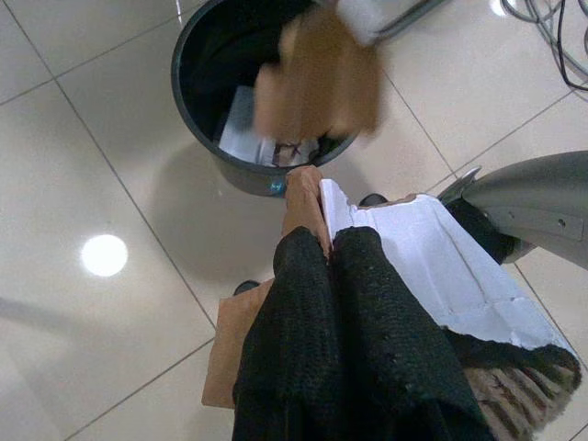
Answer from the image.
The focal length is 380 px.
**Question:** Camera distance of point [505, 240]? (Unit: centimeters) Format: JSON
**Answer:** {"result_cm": 37.5}

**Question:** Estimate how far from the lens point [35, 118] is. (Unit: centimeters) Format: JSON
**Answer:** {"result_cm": 67.3}

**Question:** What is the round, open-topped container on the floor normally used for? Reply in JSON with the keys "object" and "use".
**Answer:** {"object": "bin", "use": "holding rubbish"}

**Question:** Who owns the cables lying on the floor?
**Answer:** The photo can't show who owns the cables, so I can't tell.

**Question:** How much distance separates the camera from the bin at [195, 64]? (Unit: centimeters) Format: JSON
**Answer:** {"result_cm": 50.9}

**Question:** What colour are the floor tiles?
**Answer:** The floor tiles are a pale beige or cream colour.

